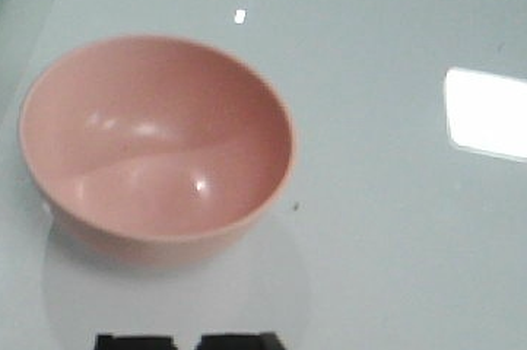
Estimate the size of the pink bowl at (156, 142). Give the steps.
Actual span ≈ 13.2 cm
Edge pixels: (33, 87), (268, 205)
Span in pixels = √((268 − 33)² + (205 − 87)²) = 263 px
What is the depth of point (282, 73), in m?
0.479
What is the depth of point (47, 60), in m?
0.458
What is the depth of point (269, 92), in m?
0.372
